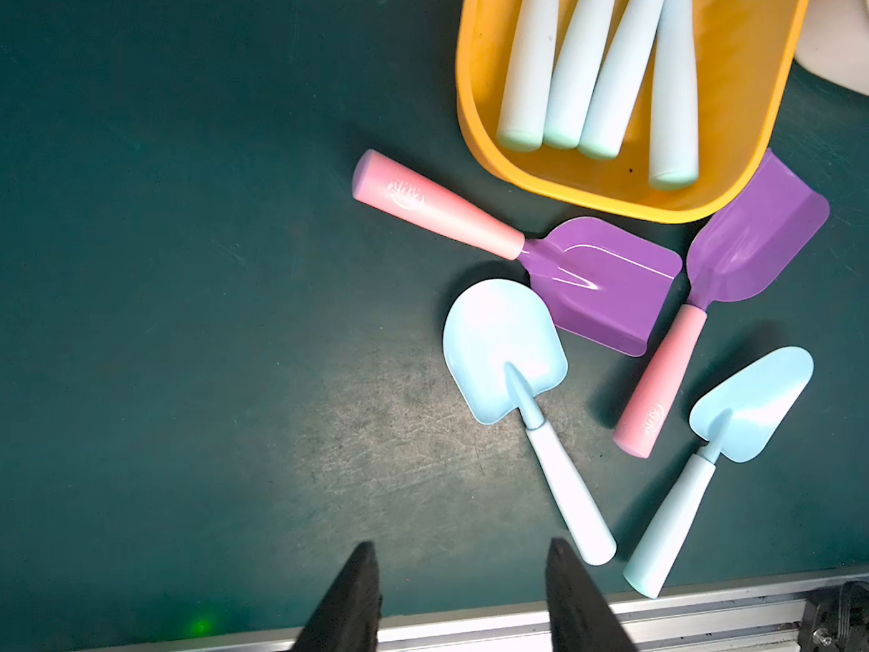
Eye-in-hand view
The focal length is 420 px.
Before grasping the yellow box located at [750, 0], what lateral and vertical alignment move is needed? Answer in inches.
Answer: Right by 6.1 inches / up by 4.7 inches
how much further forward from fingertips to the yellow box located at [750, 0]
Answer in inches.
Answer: ~8.1 inches
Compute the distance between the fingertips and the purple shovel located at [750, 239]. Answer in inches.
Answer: ~11.5 inches
